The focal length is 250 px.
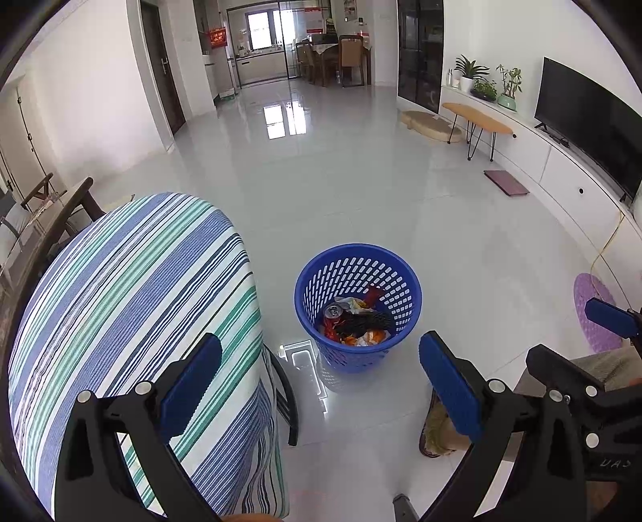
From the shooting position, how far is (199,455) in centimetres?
13.9

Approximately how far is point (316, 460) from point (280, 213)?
96.2 centimetres

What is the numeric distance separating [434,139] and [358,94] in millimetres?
1683

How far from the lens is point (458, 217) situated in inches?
38.77

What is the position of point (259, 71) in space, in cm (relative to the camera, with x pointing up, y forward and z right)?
(421.5, 388.8, -128.5)

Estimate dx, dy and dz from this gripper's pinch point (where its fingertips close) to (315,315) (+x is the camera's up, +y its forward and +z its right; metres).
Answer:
(-0.082, 0.494, -0.011)

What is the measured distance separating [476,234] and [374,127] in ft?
4.30

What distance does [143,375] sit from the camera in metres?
0.18

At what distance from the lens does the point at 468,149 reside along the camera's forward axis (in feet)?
4.78

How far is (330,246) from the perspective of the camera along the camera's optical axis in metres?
0.93

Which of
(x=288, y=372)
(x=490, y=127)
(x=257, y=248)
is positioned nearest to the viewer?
(x=288, y=372)

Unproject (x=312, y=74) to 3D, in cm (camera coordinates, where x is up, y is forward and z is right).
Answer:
(332.7, 325.4, -12.7)

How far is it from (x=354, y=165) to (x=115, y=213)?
1.22 meters

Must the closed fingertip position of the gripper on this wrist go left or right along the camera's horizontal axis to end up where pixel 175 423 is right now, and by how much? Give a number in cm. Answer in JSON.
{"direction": "left", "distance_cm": 4.8}

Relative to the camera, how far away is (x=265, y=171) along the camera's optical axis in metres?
1.36

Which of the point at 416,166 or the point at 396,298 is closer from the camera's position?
the point at 396,298

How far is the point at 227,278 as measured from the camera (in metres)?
0.25

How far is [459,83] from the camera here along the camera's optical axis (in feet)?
4.53

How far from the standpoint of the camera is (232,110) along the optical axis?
2651mm

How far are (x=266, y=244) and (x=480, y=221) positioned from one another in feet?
3.16

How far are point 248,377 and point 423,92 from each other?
2703 mm

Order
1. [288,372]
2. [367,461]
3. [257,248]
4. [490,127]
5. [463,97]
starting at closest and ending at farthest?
[367,461] < [288,372] < [257,248] < [490,127] < [463,97]

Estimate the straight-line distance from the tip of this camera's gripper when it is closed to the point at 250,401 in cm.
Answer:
10.1

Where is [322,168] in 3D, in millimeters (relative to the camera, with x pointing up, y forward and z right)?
(567, 1316, 15)

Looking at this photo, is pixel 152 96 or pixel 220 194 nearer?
pixel 220 194

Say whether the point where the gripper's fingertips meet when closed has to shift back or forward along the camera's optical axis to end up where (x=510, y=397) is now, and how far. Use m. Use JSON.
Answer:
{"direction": "back", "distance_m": 0.076}
